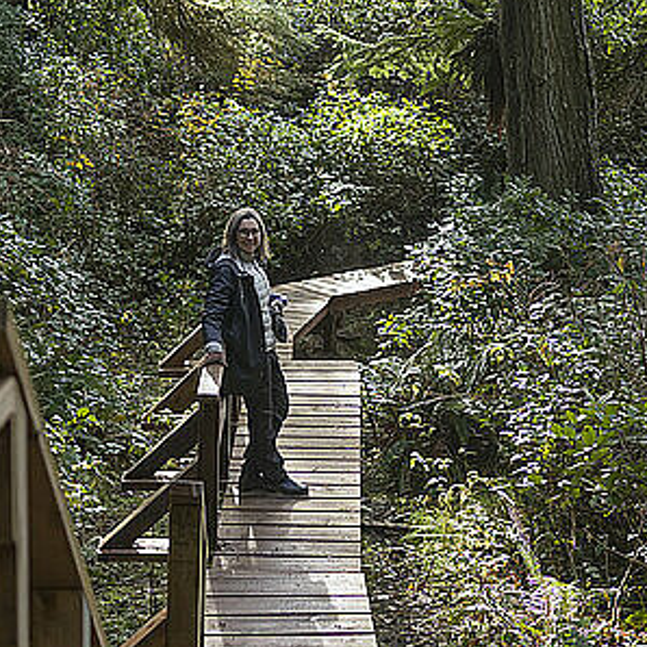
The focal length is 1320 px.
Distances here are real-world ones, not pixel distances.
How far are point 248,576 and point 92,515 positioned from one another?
2.35 meters

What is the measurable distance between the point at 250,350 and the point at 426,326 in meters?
3.09

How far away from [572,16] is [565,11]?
96 mm

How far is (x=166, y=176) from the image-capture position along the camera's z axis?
1536cm

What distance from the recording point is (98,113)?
14915mm

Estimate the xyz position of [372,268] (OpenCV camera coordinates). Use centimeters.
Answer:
(56, -63, 1494)

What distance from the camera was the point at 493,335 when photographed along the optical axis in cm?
1021

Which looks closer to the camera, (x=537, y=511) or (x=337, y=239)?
(x=537, y=511)

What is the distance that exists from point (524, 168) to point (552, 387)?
212 inches

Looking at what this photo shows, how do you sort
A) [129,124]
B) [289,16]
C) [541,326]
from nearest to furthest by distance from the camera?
[541,326] → [129,124] → [289,16]

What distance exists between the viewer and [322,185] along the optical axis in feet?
52.5

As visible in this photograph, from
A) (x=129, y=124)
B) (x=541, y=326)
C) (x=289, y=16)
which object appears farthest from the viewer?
(x=289, y=16)

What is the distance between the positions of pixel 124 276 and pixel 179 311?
0.71 m

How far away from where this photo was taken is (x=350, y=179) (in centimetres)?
1613

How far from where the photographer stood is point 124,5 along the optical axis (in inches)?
671

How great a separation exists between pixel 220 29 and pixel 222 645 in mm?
11998

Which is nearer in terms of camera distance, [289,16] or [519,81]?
[519,81]

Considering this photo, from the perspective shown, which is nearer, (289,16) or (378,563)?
(378,563)

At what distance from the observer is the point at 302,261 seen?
15934 mm

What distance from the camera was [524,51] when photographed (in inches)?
531

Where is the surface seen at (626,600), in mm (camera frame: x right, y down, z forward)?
(1659, 1511, 7256)

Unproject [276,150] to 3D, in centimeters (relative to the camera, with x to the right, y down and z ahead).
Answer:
(-58, -214, 1622)

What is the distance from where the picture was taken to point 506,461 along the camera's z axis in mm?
9497
